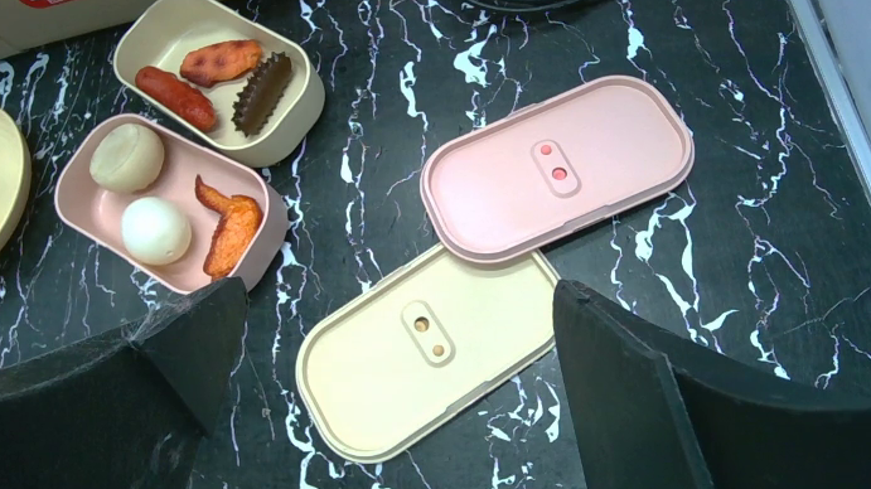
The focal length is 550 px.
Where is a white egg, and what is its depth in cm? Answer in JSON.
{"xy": [156, 230], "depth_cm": 39.4}
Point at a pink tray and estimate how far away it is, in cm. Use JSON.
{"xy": [90, 207], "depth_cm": 45.2}
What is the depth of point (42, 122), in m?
0.517
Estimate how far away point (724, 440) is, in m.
0.066
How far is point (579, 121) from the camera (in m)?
0.396
